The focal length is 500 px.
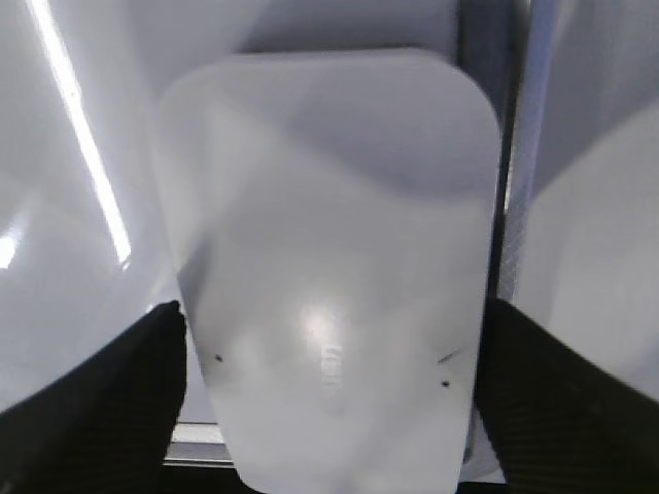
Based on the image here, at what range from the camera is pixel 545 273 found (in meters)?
0.149

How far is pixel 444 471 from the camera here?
13.4cm

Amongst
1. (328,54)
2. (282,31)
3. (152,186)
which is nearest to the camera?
(328,54)

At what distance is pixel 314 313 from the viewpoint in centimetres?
11.0

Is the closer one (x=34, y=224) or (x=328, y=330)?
(x=328, y=330)

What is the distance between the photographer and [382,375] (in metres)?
0.116

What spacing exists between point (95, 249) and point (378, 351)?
93 millimetres

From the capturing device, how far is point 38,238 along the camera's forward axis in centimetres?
15.2

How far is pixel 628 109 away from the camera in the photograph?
0.121 metres

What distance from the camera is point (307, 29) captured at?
0.362 ft

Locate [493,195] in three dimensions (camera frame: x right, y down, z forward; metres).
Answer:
(0.030, -0.006, 0.094)

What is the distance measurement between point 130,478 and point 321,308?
0.047 metres

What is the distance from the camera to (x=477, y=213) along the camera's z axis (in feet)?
0.315

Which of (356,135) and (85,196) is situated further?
(85,196)

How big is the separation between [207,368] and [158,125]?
5.8 centimetres

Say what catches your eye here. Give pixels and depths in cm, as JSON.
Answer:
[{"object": "white rounded eraser", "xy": [330, 207], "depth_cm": 9.9}]

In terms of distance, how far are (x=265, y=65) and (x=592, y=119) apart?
8.1cm

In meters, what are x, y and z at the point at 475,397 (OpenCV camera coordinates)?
(0.033, 0.039, 0.117)
